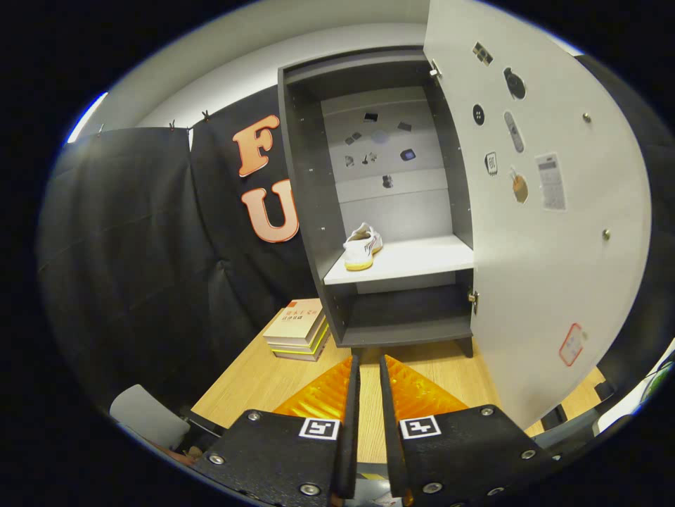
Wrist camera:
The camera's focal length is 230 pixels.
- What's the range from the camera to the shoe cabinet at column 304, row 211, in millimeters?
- 462 mm
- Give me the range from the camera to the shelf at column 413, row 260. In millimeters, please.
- 486 mm
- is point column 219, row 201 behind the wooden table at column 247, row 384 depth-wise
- Yep
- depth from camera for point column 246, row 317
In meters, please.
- 1.121 m
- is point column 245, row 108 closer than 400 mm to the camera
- Nope
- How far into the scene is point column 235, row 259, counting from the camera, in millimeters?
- 1086 mm
